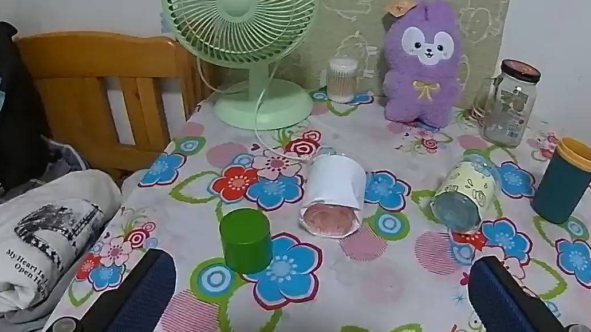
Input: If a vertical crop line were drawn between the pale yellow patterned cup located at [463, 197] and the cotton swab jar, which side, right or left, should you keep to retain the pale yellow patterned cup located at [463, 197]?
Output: right
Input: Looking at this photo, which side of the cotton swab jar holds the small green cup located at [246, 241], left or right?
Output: left
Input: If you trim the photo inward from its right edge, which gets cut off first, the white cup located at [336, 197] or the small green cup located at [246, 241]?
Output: the white cup
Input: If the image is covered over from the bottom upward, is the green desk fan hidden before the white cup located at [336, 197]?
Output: no
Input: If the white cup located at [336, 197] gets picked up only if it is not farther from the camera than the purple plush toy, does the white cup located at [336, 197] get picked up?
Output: yes
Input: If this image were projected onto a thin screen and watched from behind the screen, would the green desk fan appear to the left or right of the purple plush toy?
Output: right
